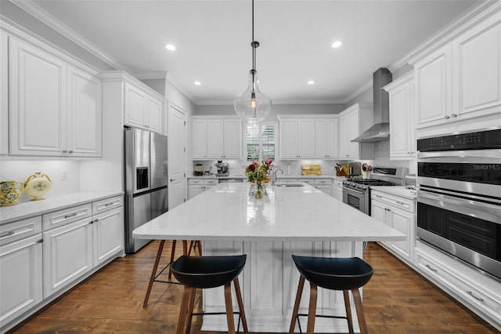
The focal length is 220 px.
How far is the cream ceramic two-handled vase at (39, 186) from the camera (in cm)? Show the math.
Edge pixels: (22, 186), (51, 186)
Actual size: about 29.8 cm
Size in the image = 51 - 22 = 29 px
Distance = focal length * actual size / size in the image = 220 * 29.8 / 29 = 226.1 cm
